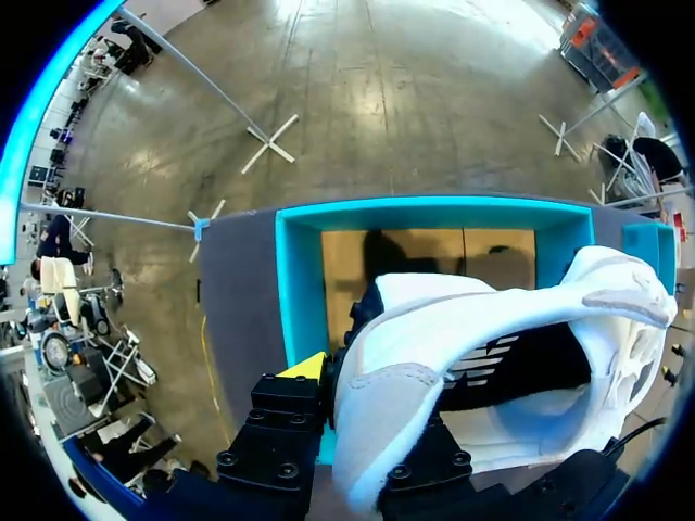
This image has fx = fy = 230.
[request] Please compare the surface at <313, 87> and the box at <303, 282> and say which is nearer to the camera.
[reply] the box at <303, 282>
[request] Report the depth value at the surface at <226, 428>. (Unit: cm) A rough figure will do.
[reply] 128 centimetres
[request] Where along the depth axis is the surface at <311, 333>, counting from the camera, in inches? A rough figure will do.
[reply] 10 inches
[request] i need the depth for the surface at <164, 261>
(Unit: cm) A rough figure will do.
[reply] 130 centimetres
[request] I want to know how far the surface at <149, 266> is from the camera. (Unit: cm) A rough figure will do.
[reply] 133 centimetres
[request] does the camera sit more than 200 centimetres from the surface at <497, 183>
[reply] no
